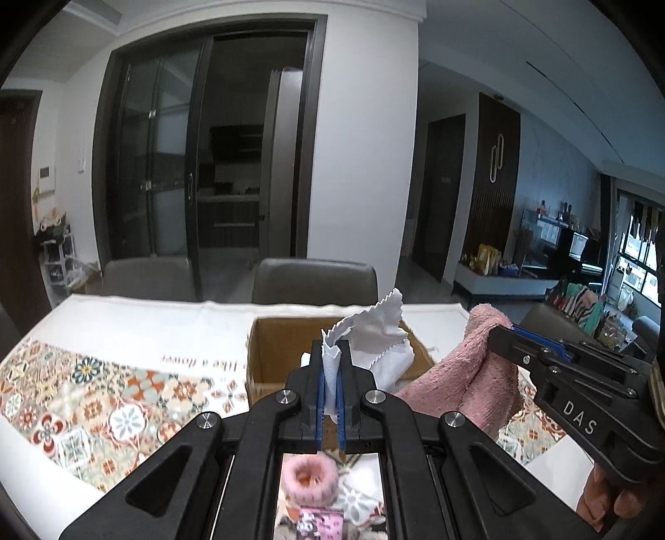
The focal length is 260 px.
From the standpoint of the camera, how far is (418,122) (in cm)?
299.4

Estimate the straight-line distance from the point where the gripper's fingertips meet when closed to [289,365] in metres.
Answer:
0.305

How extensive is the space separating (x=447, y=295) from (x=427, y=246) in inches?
36.66

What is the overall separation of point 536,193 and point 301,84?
2.908m

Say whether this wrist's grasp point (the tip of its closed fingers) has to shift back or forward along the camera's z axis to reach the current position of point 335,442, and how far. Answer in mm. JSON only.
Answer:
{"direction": "forward", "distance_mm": 177}

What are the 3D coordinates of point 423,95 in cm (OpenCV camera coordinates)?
(121.6, -241.5, 248.1)

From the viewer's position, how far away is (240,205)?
3101mm

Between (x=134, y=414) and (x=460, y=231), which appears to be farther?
(x=460, y=231)

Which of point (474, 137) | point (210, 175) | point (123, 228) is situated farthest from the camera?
point (210, 175)

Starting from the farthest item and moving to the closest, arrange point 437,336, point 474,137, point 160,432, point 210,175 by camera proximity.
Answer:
point 210,175, point 474,137, point 437,336, point 160,432

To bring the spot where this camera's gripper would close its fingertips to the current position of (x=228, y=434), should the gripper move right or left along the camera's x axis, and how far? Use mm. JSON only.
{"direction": "left", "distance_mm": 30}

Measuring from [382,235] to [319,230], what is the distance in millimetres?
384

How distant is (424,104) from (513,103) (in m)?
1.320

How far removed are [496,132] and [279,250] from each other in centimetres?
250.4

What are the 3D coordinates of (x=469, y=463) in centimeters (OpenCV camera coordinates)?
(3.6, 4.6, 4.5)

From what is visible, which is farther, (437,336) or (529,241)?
(529,241)

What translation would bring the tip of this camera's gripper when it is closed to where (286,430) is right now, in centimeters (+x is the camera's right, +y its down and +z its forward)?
(-1.3, 1.0, -6.4)

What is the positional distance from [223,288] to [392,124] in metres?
1.967

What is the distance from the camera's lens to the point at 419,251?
11.395ft

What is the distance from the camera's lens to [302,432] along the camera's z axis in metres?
0.066

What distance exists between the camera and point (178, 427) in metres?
0.308

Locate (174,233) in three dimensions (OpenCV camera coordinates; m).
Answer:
(-1.033, -0.328, 1.457)

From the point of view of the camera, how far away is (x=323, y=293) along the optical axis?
2.450 feet

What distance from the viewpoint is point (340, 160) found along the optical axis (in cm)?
130.3

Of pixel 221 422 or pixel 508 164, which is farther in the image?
pixel 508 164

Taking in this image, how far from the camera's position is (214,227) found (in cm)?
315.4

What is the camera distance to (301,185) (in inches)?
52.69
